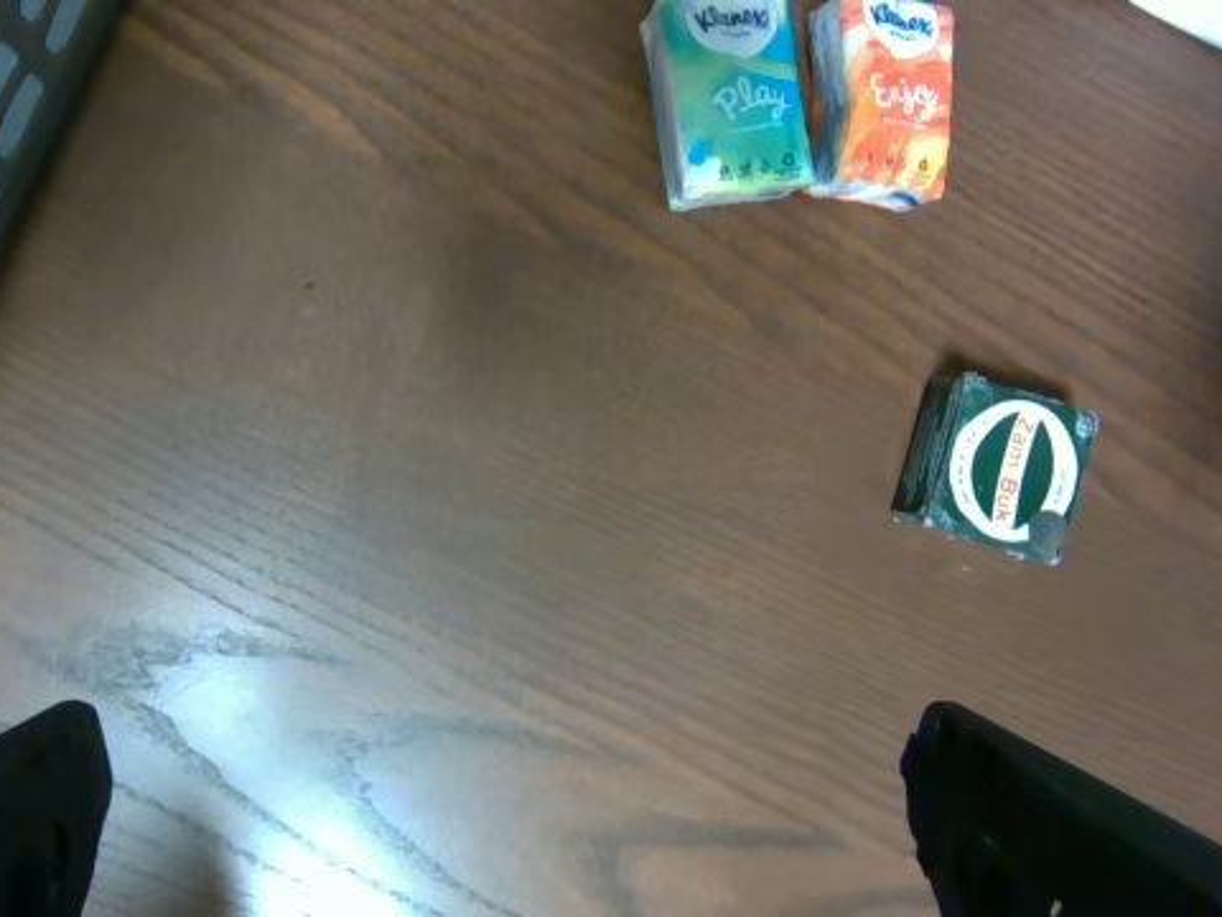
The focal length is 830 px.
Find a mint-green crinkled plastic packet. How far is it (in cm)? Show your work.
Position in the image: (724, 49)
Edge pixels: (655, 108), (799, 88)
Span in pixels = sqrt((799 - 655)^2 + (108 - 88)^2) = 145 px
Physical span ≈ 5.2 cm
Distance from the camera = focal length * physical span / span in pixels = 830 * 5.2 / 145 = 29.8 cm
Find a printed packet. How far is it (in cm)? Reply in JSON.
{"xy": [882, 39], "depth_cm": 30.2}
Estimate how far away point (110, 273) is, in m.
0.31
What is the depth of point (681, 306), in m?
0.33
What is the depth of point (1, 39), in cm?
22.3
